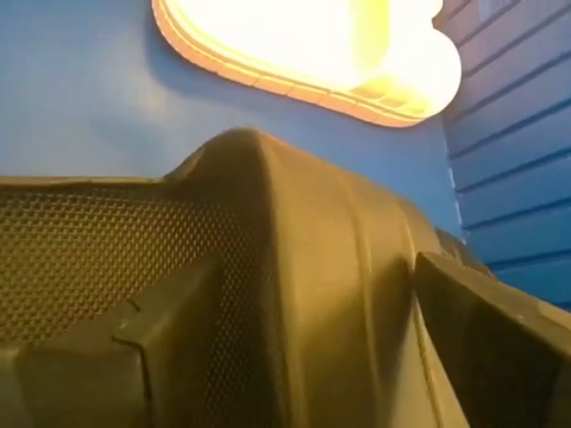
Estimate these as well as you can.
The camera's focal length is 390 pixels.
**For this image, determine the depth of the black strap near <302, 251>.**
Approx. 3.5 inches

**How much more remote from the camera is the spot at pixel <158, 128> than the spot at pixel <174, 376>?**
Approx. 5.6 inches

**If I drew a straight line from the black strap near <302, 251> to the spot at pixel <119, 168>, how long would it be?**
Approx. 5.7 inches

**Between the spot at pixel <415, 392> and the spot at pixel <314, 408>, how far is it?**
Approx. 1.5 inches

**Is distance camera to the spot at pixel <314, 408> smaller than 2 inches?**
No

**Would you say the spot at pixel <415, 392> or the spot at pixel <119, 168> is farther from the camera?**
The spot at pixel <119, 168>

**Which one is more distant from the lens: the spot at pixel <27, 300> or the spot at pixel <309, 144>?**
The spot at pixel <309, 144>

